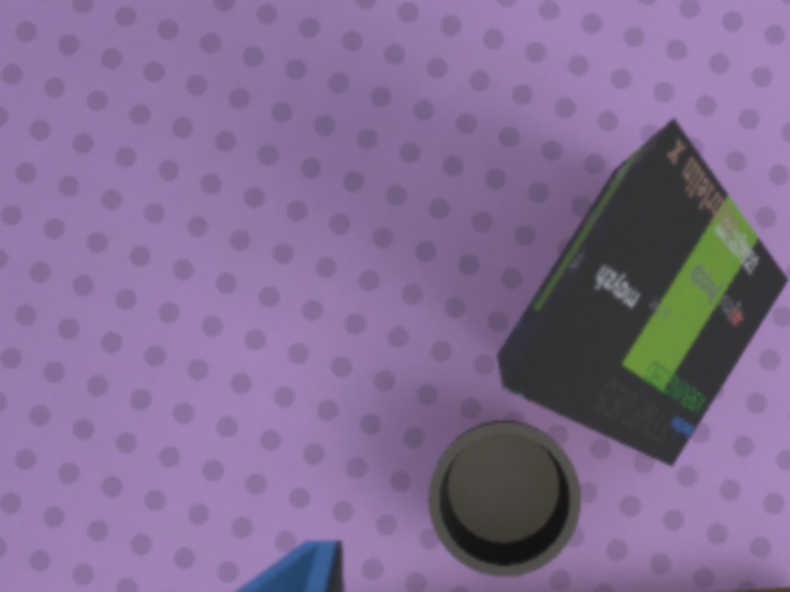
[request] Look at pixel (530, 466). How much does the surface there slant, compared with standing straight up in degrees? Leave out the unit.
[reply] 90
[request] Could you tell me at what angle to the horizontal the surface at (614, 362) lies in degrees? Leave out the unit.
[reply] 60
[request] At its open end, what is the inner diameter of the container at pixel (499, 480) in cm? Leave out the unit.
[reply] 2.7
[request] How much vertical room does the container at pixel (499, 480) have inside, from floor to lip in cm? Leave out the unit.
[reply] 1.5
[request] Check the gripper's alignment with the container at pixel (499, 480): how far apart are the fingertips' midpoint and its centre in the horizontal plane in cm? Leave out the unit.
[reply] 1.0
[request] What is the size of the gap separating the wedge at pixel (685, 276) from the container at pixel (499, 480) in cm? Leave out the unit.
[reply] 0.8
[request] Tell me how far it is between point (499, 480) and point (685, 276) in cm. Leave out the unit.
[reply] 7.1
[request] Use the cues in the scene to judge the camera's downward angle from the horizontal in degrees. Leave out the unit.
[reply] 85
